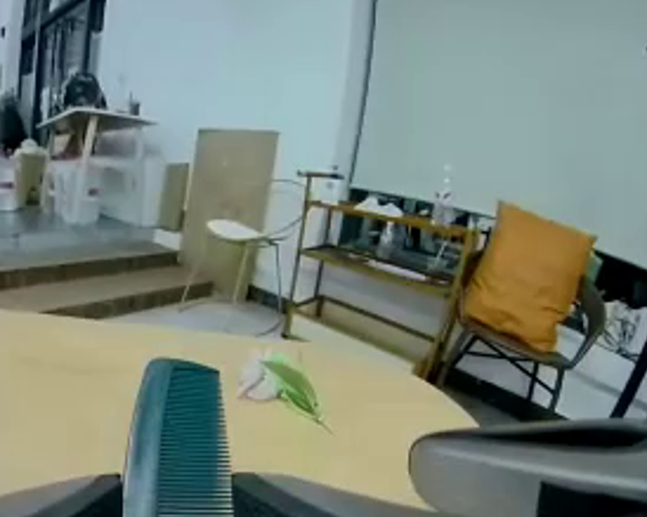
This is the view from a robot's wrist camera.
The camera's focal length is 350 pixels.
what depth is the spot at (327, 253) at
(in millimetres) 1652
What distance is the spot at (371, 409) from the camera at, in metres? 0.467
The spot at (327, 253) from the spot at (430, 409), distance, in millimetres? 1172
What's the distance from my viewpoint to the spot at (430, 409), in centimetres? 51.2
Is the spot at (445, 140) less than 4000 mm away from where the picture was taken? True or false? True
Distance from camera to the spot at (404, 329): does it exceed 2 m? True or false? False
